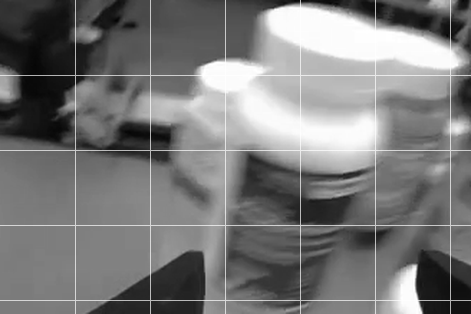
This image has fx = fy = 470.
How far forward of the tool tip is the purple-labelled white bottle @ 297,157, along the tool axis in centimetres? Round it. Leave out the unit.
6
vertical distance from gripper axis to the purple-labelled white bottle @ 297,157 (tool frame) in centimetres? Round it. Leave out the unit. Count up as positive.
1
